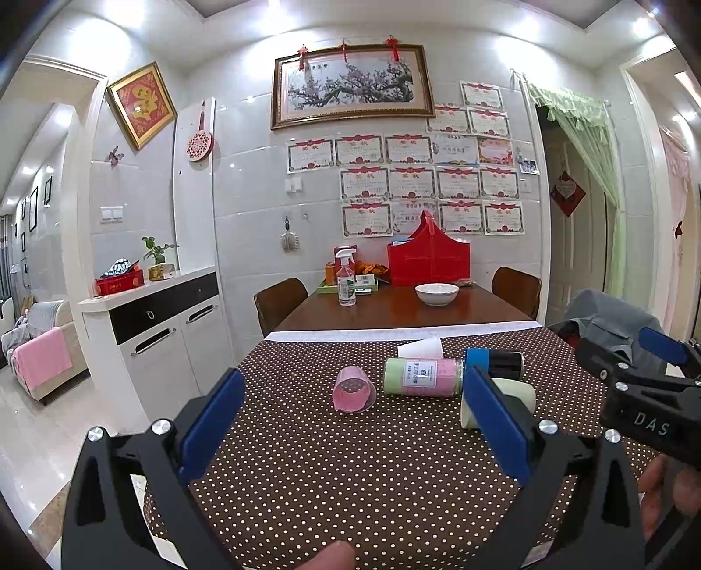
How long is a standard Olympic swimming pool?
50 metres
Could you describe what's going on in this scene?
A table with a dark polka-dot cloth stands in a bright room, with several cups lying on it and black and blue grippers reaching in from the edges. Behind it, a wall of tiles is covered with rows of certificates beneath a framed picture of a blossoming tree. Doorways open on both sides, and a sofa can be seen through the left one.
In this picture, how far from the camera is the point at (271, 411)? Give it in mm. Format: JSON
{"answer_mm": 422}
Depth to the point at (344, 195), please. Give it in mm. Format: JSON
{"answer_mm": 1444}
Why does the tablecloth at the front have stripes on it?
The tablecloth at the front actually has white polka dots, not stripes.
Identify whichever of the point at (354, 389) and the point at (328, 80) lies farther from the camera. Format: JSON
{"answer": "point at (328, 80)"}
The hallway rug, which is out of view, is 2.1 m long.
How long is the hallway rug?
The hallway rug is 2.1 m long.
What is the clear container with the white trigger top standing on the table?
It's a spray bottle.
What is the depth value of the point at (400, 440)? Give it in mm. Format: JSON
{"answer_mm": 340}
